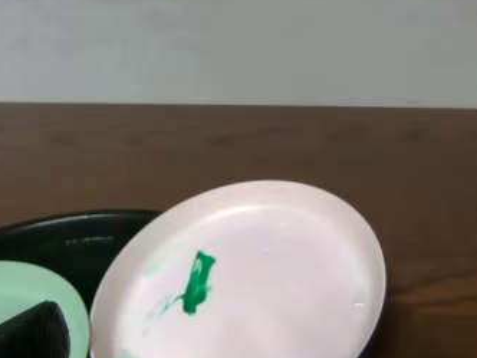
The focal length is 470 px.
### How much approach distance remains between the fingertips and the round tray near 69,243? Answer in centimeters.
About 23.4 centimeters

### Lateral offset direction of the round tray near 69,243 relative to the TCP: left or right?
Left

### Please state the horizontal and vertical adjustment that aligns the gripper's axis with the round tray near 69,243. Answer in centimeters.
17.2 centimeters left, then 13.3 centimeters down

